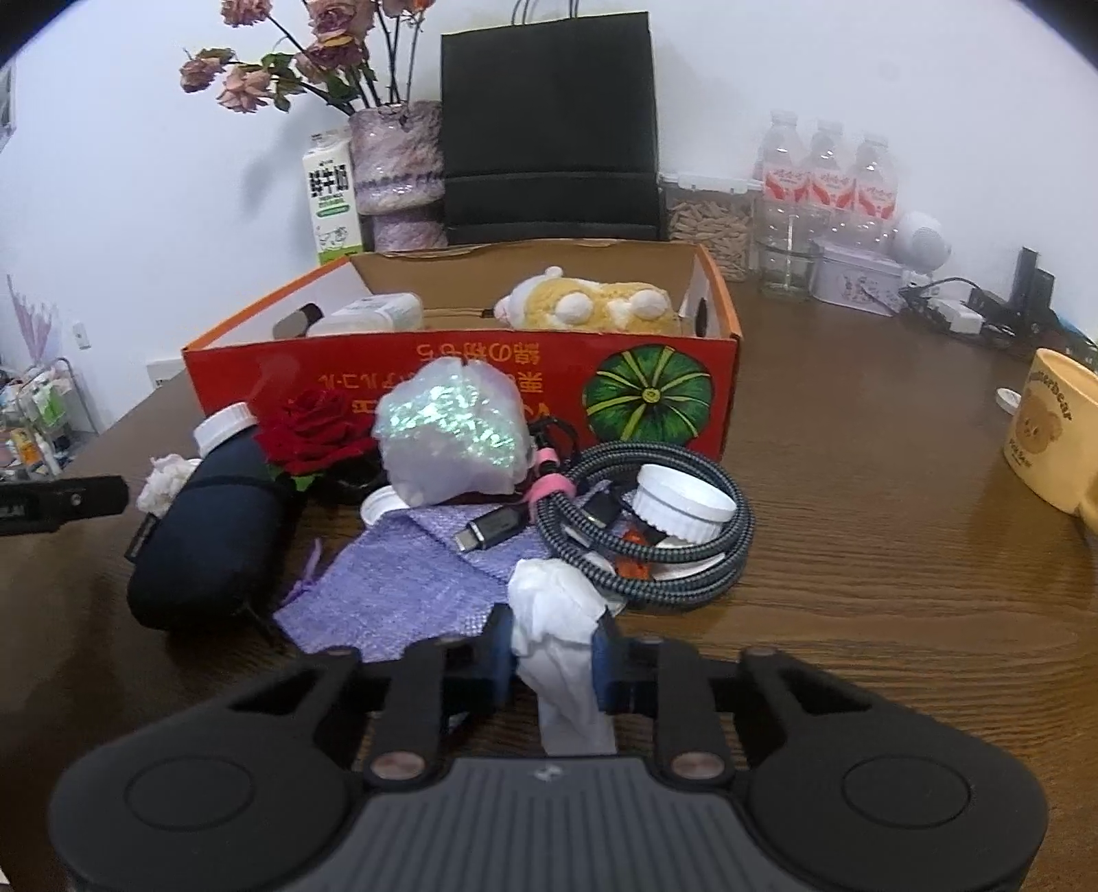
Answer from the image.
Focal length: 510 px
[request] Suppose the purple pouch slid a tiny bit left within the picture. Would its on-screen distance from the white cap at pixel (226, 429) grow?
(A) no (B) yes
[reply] A
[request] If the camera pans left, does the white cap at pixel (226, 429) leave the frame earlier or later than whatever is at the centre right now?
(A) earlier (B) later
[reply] B
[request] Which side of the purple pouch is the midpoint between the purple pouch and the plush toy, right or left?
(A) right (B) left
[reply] A
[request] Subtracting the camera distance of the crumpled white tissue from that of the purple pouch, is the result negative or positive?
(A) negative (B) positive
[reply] B
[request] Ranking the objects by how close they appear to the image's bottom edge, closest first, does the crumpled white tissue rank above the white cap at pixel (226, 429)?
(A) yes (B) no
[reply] A
